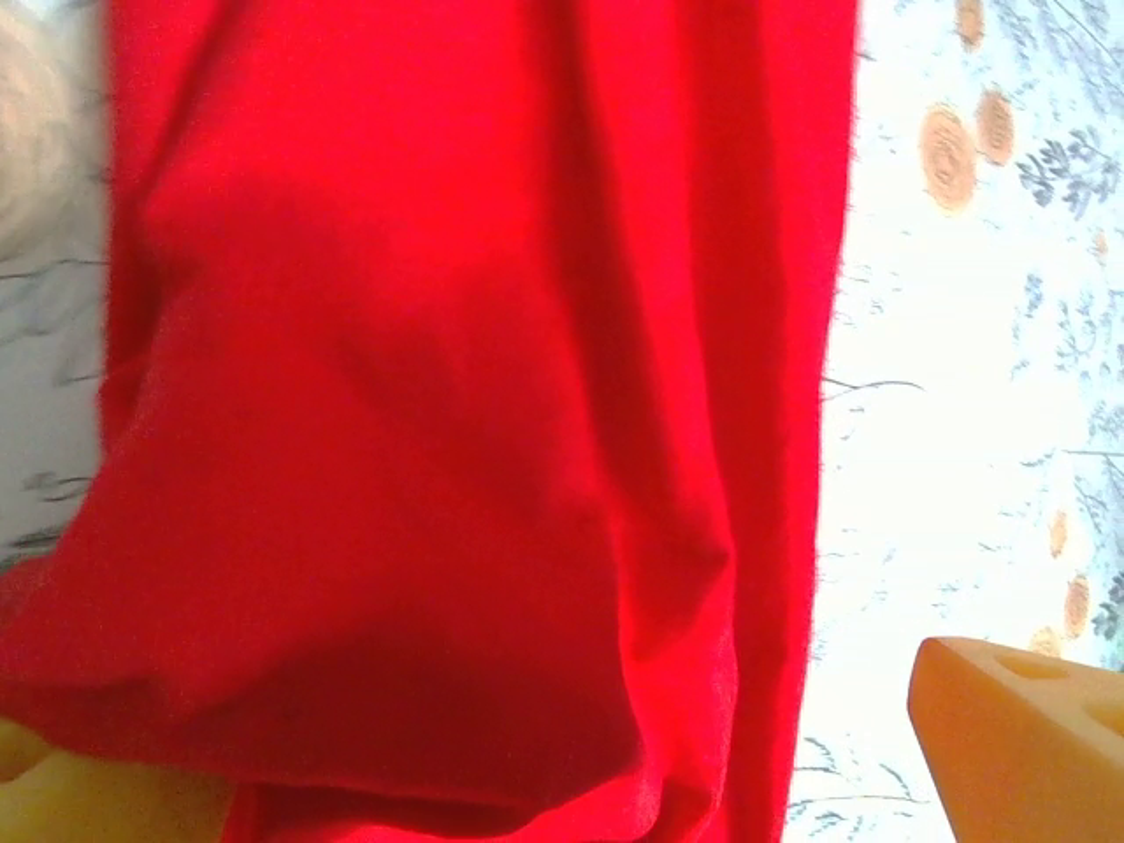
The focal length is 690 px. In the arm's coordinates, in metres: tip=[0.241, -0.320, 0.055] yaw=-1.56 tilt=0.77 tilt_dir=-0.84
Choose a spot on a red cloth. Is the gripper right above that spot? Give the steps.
Red cloth: pixel (431, 548)
Spot straight below the gripper: (510, 640)
Offset right in the picture ≈ -0.012 m
Offset up in the picture ≈ 0.015 m
Picture right, in the arm's axes = (cos(yaw), sin(yaw)) = (cos(-1.56), sin(-1.56)) = (0.011, -1.000)
Picture up, in the arm's axes = (-sin(yaw), cos(yaw)) = (1.000, 0.011)
Move = offset right × picture right + offset up × picture up = -0.012 × (0.011, -1.000) + 0.015 × (1.000, 0.011) = (0.015, 0.012) m
Goal = tip + move = (0.241, -0.320) + (0.015, 0.012) = (0.256, -0.308) m
Distance to move = √(0.015² + 0.012²) = 0.019 m
Lined up (within 0.02 m)? 0.019 < 0.02, so yes
